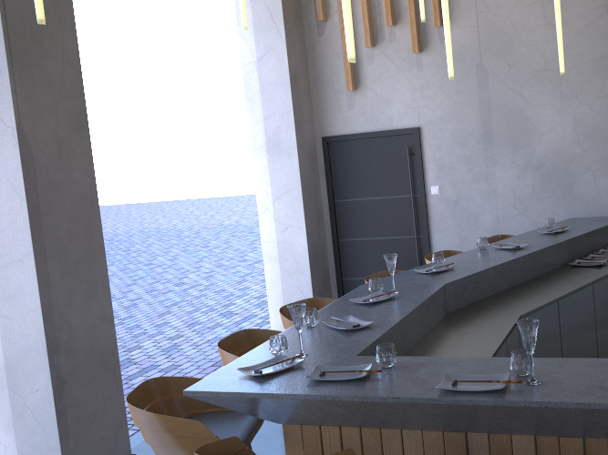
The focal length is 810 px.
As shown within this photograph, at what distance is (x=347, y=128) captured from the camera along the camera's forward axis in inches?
313

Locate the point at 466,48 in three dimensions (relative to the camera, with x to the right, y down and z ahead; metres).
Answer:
(1.50, -1.65, 7.36)

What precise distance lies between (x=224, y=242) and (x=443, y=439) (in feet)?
50.3

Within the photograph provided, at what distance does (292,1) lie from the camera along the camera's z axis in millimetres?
7791

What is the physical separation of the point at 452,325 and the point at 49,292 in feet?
7.52

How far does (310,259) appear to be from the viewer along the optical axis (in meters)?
7.87

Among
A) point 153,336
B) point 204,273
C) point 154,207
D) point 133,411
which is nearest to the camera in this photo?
point 133,411

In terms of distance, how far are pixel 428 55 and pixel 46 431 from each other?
15.6 ft

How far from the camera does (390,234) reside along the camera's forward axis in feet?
26.0

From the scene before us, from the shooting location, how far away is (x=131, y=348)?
9099mm

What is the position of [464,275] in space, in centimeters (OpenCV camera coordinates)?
(101, 30, 504)

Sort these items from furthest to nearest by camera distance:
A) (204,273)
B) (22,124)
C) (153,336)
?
(204,273)
(153,336)
(22,124)

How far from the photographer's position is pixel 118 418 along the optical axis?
17.0 ft

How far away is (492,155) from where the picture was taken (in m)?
7.40

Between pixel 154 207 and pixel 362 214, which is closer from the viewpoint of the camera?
pixel 362 214

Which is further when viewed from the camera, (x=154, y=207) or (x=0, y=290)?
(x=154, y=207)

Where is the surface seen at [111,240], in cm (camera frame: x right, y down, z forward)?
(-499, 34, 2133)

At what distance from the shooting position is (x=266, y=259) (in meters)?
8.04

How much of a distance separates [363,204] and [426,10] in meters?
1.96

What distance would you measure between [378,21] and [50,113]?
3875 millimetres

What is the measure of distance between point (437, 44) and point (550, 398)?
17.4 feet

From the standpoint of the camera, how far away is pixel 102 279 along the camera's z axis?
16.7 ft

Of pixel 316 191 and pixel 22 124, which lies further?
pixel 316 191
